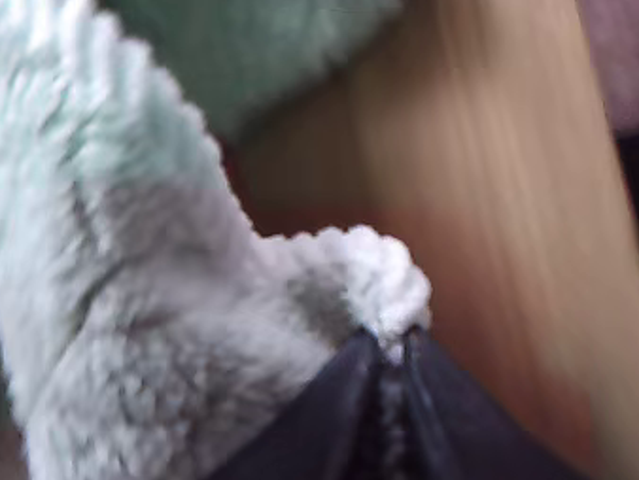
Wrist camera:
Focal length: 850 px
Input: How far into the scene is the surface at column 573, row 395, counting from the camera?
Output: 15.1 centimetres
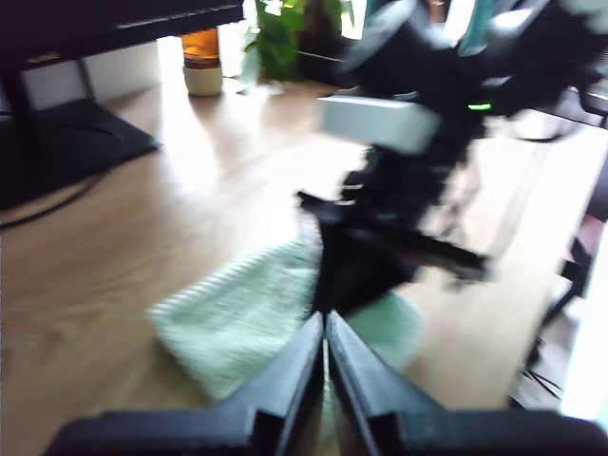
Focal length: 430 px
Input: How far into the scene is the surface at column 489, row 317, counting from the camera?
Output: 33.5 centimetres
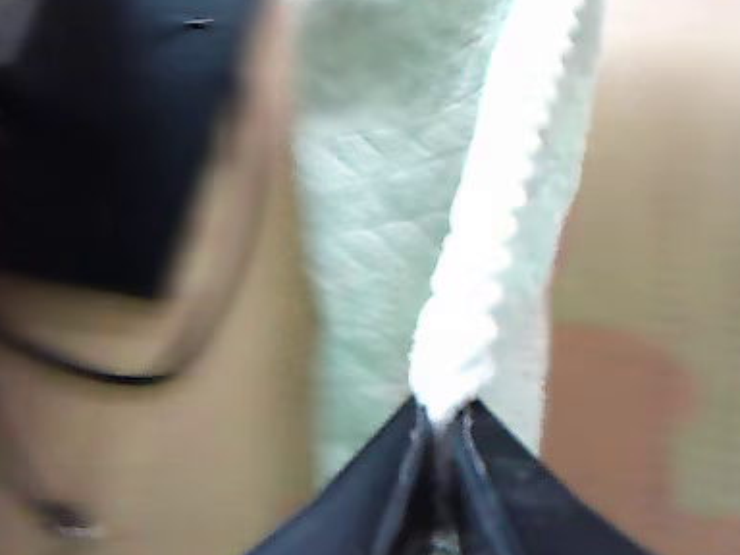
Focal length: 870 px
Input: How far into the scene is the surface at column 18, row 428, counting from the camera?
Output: 43.2 centimetres
